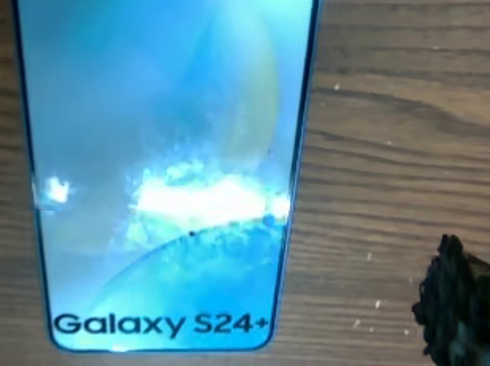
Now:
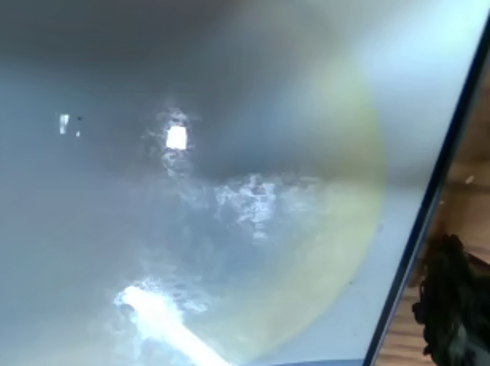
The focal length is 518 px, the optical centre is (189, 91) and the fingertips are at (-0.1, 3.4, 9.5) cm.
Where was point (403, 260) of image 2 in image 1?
[296, 137]
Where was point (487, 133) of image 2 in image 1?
[341, 54]
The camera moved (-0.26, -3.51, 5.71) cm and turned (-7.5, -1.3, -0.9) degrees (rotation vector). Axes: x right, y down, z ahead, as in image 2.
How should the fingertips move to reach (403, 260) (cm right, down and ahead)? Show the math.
Match in image 1: (296, 137)
Lens distortion: small
With the camera's turn undone = (296, 137) rotated by (7.5, 1.3, 0.9) degrees = (308, 71)
Shift in y = 71 − 260 = -189 px
Pixels from centre = 71 − 91 = -20 px
Depth = (focal length × move down − pixels from centre × move ahead) ÷ shift = (518 × (-3.51) − (-20) × 5.71) ÷ (-189) = (-1818.18 − (-114.2)) ÷ (-189) = -1703.98 ÷ (-189) = 9.0 cm
Right of the camera = (x − centre x) × depth ÷ focal length = (403 − 189) × 9.0 ÷ 518 = 3.7 cm
Down from the camera = (y − centre y) × depth ÷ focal length = (260 − 91) × 9.0 ÷ 518 = 2.9 cm
Offset = (right, down, depth) − fingertips = (3.7, 2.9, 9.0) − (-0.1, 3.4, 9.5) = (3.8, -0.5, -0.5) cm
Between the fingers? maybe
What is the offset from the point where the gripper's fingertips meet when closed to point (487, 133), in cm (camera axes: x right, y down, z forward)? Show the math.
Match in image 1: (341, 54)
Lens distortion: small
With the camera's turn undone = (341, 54) rotated by (7.5, 1.3, 0.9) degrees = (358, -13)
Shift in y = -13 − 133 = -146 px
Pixels from centre = -13 − 91 = -104 px
Depth = (focal length × move down − pixels from centre × move ahead) ÷ shift = (518 × (-3.51) − (-104) × 5.71) ÷ (-146) = (-1818.18 − (-593.84)) ÷ (-146) = -1224.34 ÷ (-146) = 8.4 cm
Right of the camera = (x − centre x) × depth ÷ focal length = (487 − 189) × 8.4 ÷ 518 = 4.8 cm
Down from the camera = (y − centre y) × depth ÷ focal length = (133 − 91) × 8.4 ÷ 518 = 0.7 cm
Offset = (right, down, depth) − fingertips = (4.8, 0.7, 8.4) − (-0.1, 3.4, 9.5) = (4.9, -2.7, -1.1) cm
Between the fingers? no
